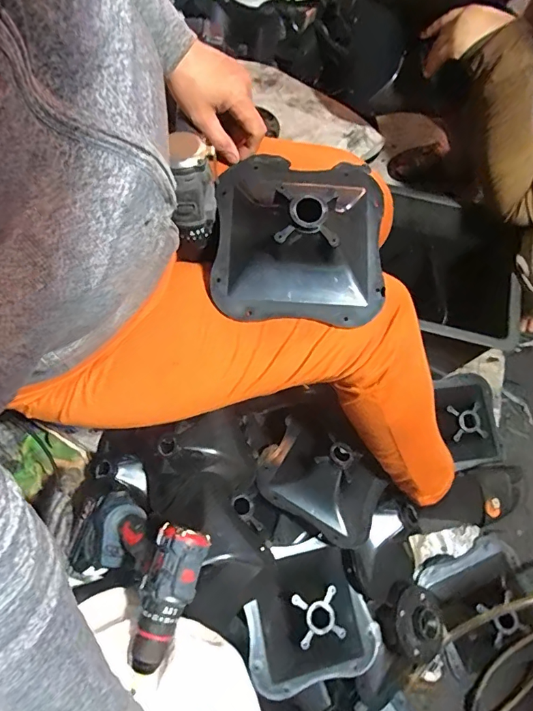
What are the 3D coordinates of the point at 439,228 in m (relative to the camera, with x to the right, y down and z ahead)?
(0.321, -0.235, 0.822)

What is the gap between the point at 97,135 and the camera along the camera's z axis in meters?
0.259

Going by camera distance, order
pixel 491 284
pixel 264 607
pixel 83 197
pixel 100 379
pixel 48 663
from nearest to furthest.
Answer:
pixel 83 197 → pixel 48 663 → pixel 100 379 → pixel 264 607 → pixel 491 284

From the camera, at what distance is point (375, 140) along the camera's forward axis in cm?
81.5

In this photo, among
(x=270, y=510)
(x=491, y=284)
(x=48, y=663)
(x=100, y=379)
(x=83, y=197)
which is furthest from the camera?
(x=491, y=284)

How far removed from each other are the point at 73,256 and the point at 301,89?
0.743 metres

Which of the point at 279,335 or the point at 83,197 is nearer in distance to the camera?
the point at 83,197

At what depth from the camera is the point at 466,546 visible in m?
0.786

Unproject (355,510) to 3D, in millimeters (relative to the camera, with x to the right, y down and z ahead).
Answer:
(132, 229, 658)

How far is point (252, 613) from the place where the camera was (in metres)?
0.620

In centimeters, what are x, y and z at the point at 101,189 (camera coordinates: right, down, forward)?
(-9.8, -9.9, 26.4)

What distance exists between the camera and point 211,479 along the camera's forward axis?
2.107ft

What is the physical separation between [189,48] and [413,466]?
563 millimetres

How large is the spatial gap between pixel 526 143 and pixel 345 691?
805 millimetres

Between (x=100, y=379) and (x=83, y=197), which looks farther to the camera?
(x=100, y=379)

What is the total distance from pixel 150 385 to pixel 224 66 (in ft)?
1.099

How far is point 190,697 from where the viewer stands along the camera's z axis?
1.650 feet

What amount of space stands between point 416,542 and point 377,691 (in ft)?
0.783

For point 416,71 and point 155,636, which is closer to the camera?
point 155,636

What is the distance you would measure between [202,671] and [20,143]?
0.561 metres

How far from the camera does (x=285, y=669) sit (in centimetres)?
60.7

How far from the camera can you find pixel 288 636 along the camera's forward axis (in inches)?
24.39

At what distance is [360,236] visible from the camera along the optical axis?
486mm
